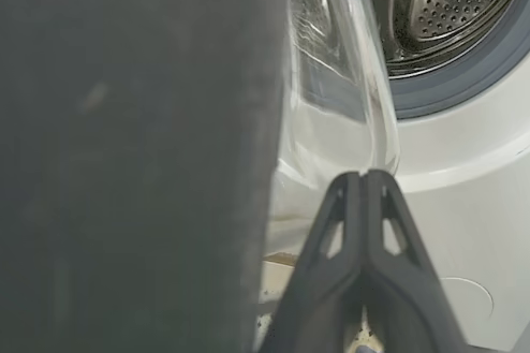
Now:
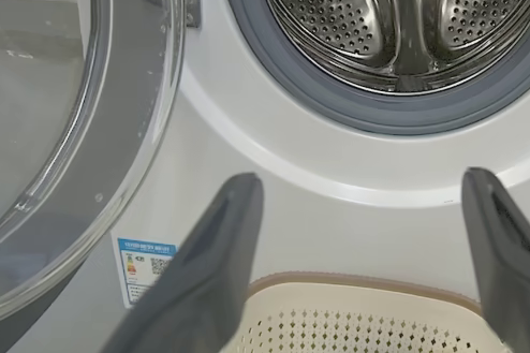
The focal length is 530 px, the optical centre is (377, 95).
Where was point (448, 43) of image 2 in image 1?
[417, 33]
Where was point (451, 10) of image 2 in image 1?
[423, 0]
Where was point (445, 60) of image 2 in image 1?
[412, 50]
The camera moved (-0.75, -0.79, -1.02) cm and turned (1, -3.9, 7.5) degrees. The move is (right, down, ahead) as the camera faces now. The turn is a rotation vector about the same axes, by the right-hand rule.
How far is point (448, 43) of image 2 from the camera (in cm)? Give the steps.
In image 1: (417, 33)
Lens distortion: small
Corrected for the turn = (417, 33) rotated by (-1, 3.9, -7.5) degrees = (445, 35)
Disparity in y = 35 - 43 = -8 px, too small to triangulate
Estimated depth ≈ 51.1 cm
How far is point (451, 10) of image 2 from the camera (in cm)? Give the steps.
In image 1: (423, 0)
Lens distortion: small
Corrected for the turn = (423, 0) rotated by (-1, 3.9, -7.5) degrees = (447, 1)
Disparity in y = 1 - 10 = -9 px, too small to triangulate
Estimated depth ≈ 49.8 cm
